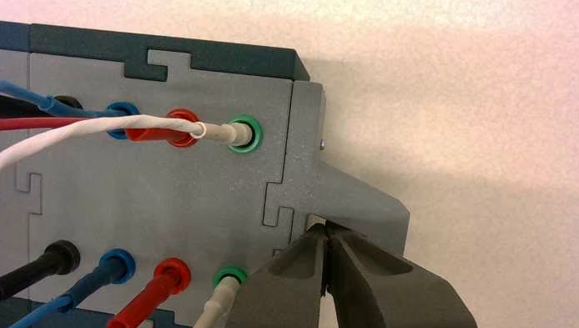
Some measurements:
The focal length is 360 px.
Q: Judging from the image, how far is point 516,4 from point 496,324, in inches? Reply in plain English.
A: About 5.9 inches.
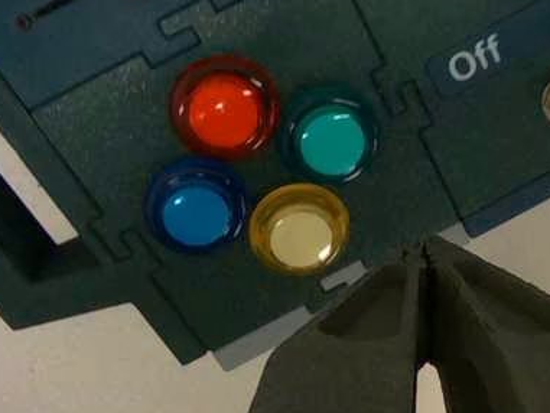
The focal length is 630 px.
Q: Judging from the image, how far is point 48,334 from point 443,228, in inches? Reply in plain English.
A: About 8.0 inches.
